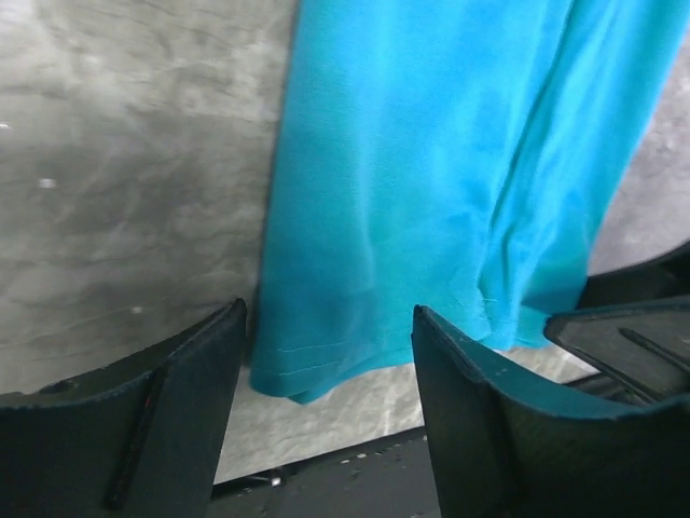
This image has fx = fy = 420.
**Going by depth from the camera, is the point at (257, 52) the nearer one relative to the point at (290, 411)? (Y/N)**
Y

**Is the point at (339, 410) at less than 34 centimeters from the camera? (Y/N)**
Y

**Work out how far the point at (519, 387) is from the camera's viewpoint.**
The image puts the point at (519, 387) at a depth of 7.7 centimeters.

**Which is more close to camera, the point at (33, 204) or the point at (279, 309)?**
From the camera's viewpoint, the closer of the point at (33, 204) and the point at (279, 309) is the point at (33, 204).

